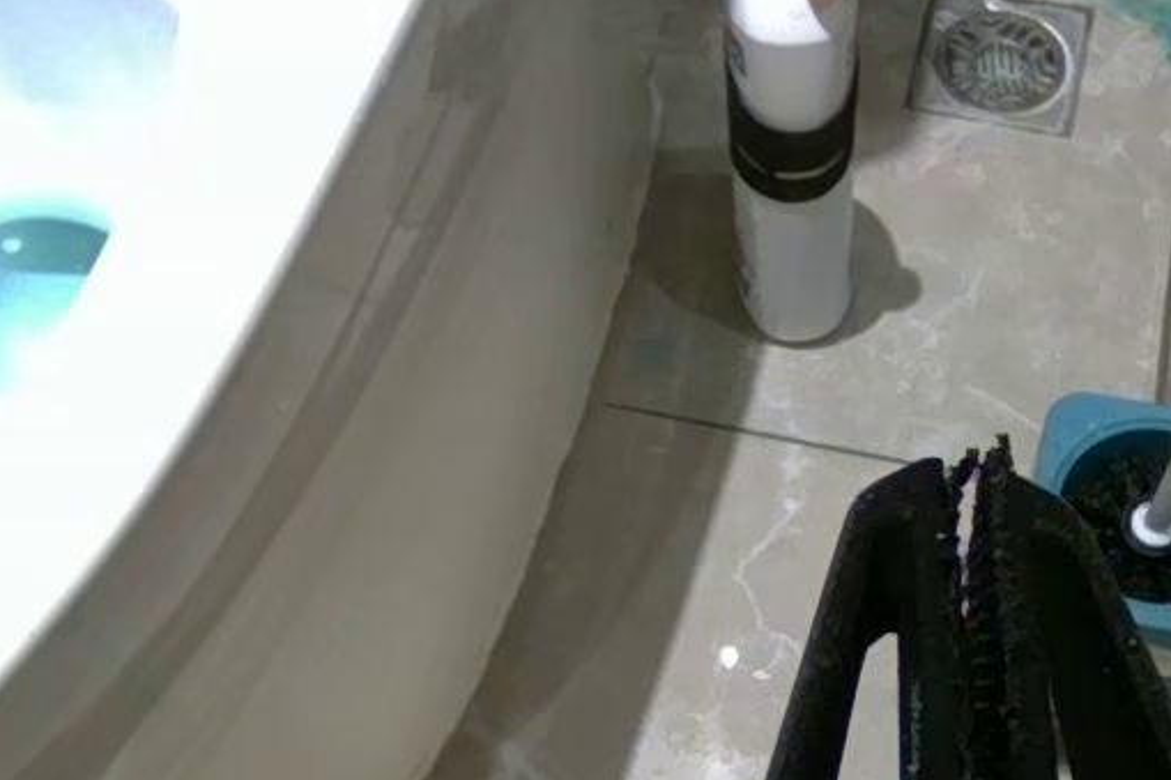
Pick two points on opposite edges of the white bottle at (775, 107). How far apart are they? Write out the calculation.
True span ≈ 5.5 cm
Opposite edges: (728, 105), (852, 112)
Span in the image = √((852 − 728)² + (112 − 105)²) = 124 px
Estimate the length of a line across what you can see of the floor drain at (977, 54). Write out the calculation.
True span ≈ 9.4 cm
Opposite edges: (923, 44), (1077, 73)
Span in the image = √((1077 − 923)² + (73 − 44)²) = 157 px
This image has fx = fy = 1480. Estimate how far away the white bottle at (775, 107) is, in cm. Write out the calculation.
Depth = focal length × true span / span in the image = 1480 × 5.5 / 124 = 65.6 cm
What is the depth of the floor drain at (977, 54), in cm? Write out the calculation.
Depth = focal length × true span / span in the image = 1480 × 9.4 / 157 = 88.6 cm
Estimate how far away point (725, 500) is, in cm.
77.9
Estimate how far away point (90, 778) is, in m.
0.383
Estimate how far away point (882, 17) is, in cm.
90.2
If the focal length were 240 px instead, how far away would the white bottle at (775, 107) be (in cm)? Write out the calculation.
Depth = focal length × true span / span in the image = 240 × 5.5 / 124 = 10.6 cm
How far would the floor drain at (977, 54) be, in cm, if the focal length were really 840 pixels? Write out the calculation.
Depth = focal length × true span / span in the image = 840 × 9.4 / 157 = 50.3 cm
